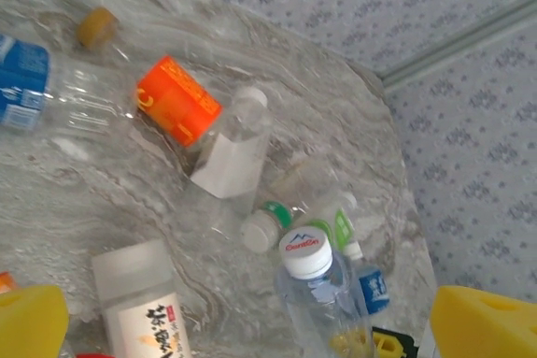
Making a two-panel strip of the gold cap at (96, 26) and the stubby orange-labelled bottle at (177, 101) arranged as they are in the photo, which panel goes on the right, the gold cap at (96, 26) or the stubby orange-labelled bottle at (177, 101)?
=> the stubby orange-labelled bottle
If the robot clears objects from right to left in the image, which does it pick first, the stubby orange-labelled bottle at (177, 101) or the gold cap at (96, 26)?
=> the stubby orange-labelled bottle
